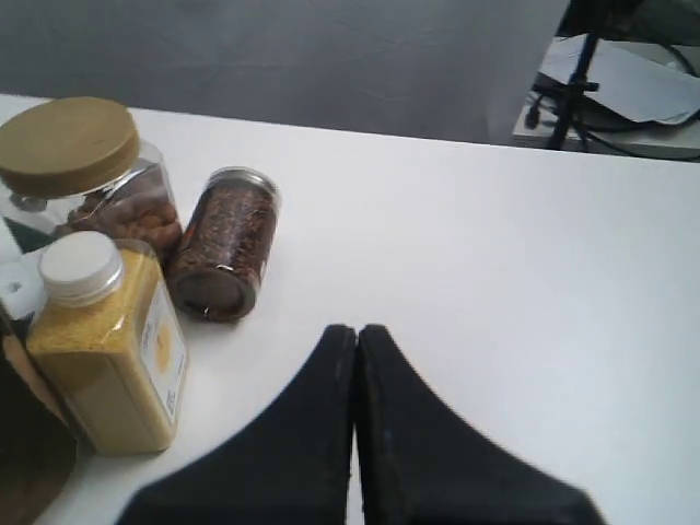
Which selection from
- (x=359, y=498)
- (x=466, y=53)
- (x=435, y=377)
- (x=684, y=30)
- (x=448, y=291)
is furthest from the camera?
(x=684, y=30)

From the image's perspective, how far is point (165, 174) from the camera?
0.438 meters

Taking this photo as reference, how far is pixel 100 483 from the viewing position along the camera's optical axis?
0.371 meters

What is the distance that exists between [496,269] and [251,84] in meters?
0.692

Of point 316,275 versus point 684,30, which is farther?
point 684,30

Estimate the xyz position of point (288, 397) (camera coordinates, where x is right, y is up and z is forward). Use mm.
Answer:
(-9, -24, 84)

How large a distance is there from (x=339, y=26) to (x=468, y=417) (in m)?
0.734

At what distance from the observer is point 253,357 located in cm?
44.4

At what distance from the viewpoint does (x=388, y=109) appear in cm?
104.5

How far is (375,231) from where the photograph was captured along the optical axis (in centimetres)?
55.0

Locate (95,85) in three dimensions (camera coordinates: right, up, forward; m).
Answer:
(-0.497, 0.306, 1.069)

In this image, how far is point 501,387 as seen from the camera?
429 millimetres

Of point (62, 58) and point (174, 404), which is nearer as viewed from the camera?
point (174, 404)

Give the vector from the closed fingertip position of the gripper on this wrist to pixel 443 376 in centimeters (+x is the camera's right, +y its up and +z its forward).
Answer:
(7.5, -7.5, 31.5)

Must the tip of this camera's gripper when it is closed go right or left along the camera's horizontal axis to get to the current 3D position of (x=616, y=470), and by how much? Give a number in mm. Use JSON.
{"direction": "right", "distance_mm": 187}

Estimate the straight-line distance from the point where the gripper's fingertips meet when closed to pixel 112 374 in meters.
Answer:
0.240

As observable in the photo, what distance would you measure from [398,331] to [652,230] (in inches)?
11.77

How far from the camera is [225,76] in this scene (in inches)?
40.47

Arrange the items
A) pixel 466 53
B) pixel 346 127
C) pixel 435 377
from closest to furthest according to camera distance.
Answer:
1. pixel 435 377
2. pixel 466 53
3. pixel 346 127

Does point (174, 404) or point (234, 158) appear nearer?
point (174, 404)

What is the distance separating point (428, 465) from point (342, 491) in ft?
0.036

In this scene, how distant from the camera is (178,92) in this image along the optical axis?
1.063 m

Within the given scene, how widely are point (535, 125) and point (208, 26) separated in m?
0.622

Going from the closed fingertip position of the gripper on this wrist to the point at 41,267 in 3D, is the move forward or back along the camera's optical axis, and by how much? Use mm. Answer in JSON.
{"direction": "forward", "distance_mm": 176}

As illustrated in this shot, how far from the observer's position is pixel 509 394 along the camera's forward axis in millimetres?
425

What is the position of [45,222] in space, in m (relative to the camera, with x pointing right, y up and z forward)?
(-0.214, 0.013, 0.383)

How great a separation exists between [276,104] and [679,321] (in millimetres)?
793
